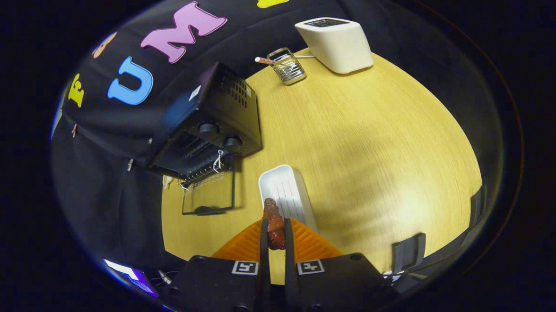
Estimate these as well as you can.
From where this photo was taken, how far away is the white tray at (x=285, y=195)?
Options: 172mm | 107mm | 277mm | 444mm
277mm
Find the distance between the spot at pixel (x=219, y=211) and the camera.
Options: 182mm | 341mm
341mm
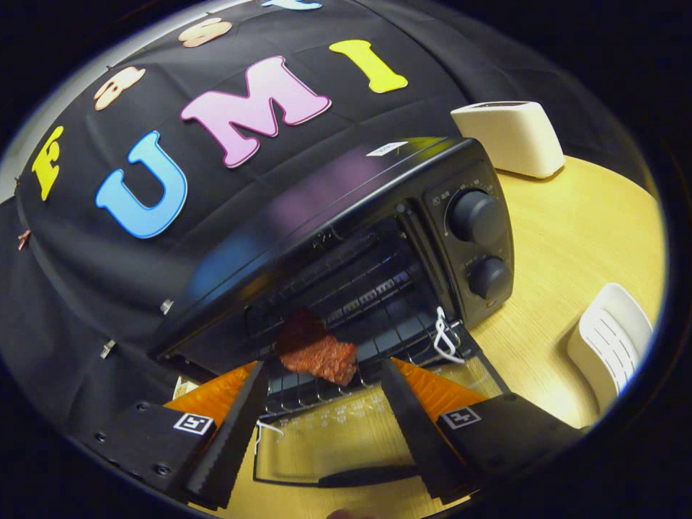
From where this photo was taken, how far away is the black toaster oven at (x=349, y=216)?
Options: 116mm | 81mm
116mm
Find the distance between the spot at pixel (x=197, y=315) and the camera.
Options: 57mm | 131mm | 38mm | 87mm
131mm
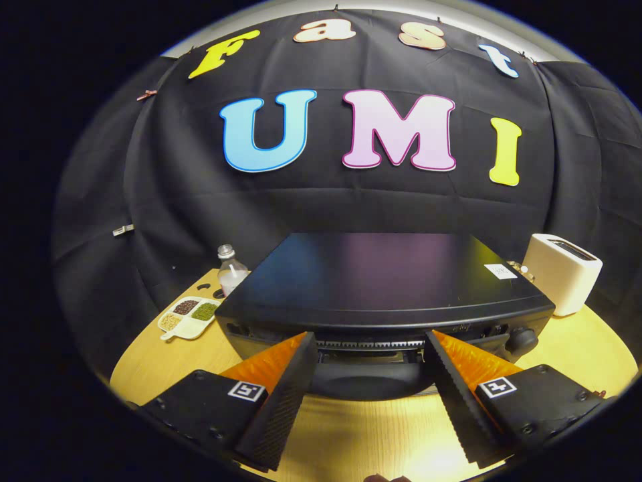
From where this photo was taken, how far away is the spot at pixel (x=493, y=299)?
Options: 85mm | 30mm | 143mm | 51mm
143mm
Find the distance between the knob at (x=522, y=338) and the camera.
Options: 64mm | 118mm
118mm
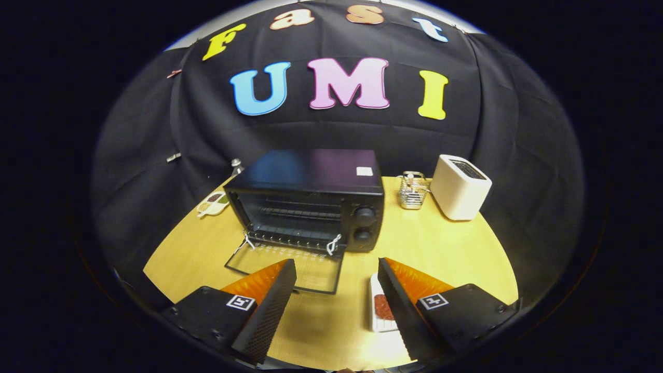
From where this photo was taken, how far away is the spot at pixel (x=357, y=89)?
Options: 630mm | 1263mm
630mm
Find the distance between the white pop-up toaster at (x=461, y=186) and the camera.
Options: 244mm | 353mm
353mm
